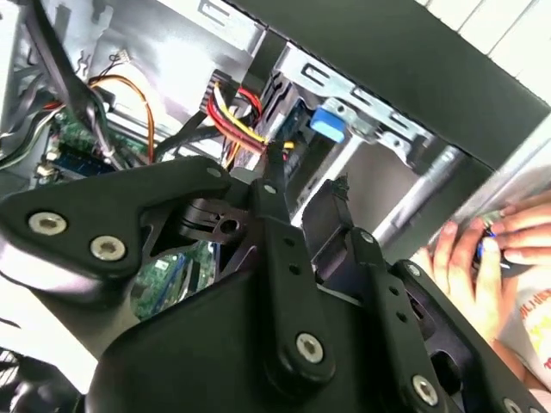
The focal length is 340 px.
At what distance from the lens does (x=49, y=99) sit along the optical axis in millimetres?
268

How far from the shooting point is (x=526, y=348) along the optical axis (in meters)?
0.55

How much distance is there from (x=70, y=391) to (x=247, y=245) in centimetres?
34.7

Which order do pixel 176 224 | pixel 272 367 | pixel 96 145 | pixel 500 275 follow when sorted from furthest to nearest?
pixel 500 275
pixel 96 145
pixel 176 224
pixel 272 367

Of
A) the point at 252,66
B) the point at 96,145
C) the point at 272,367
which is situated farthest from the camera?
the point at 96,145

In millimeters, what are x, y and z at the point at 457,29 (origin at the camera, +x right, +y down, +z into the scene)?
(159, -152, 293)

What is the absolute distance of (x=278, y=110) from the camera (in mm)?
185

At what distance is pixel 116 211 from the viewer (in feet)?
0.25

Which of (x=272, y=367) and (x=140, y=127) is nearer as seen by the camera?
(x=272, y=367)

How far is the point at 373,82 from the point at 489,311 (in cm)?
36.3

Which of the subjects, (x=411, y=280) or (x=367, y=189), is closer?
(x=411, y=280)

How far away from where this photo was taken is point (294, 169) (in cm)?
18.3

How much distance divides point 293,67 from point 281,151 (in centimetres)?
3.5

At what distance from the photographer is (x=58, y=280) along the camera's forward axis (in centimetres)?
6.2

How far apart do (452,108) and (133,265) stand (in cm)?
14.6

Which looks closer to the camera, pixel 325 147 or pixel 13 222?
pixel 13 222

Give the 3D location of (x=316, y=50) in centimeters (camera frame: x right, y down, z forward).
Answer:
(1.7, -6.2, 13.6)

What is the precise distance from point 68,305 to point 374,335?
0.216 ft

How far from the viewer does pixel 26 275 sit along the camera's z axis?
0.06 metres

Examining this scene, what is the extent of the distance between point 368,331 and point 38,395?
0.37 m

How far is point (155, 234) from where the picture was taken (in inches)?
3.58

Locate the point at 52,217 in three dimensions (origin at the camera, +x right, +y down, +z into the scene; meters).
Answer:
(-0.043, 0.002, 0.066)

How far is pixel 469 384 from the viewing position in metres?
0.09
